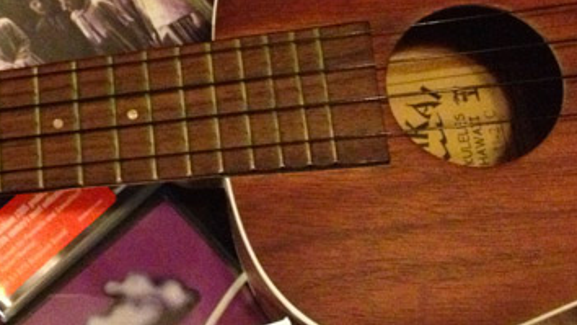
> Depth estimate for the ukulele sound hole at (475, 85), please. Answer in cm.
47.0
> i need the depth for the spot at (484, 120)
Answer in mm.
471
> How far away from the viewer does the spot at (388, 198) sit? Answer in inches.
16.5
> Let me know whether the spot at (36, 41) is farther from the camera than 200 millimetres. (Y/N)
Y
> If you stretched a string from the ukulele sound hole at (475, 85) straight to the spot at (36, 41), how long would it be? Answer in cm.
15.8
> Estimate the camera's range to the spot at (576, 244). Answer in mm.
413
